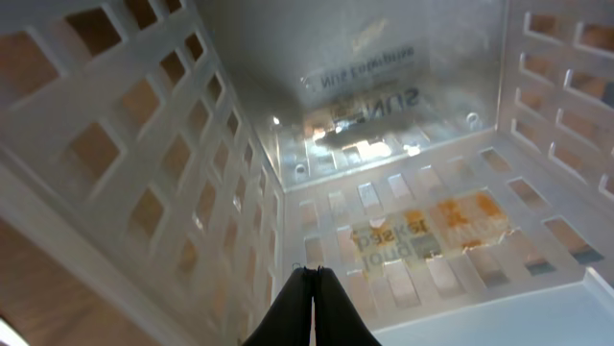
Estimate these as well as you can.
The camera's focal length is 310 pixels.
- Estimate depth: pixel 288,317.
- I'd say 6.3 centimeters.
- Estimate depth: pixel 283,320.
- I'd say 6.2 centimeters.
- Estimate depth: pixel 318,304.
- I'd say 7.2 centimeters.
